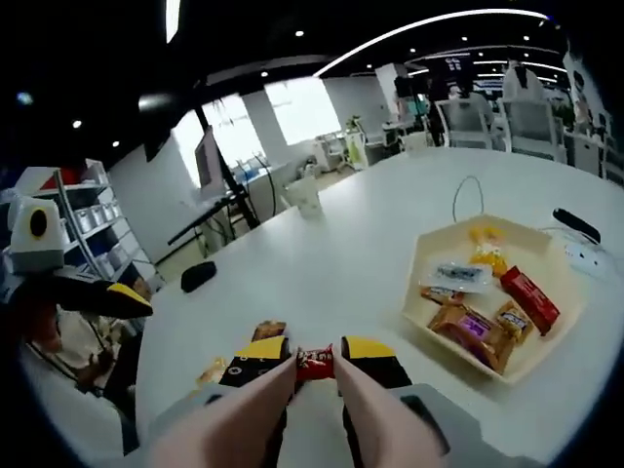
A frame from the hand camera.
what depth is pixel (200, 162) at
2.3ft.
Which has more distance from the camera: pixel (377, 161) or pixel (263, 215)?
Pixel (377, 161).
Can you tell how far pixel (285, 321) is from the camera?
0.8ft.
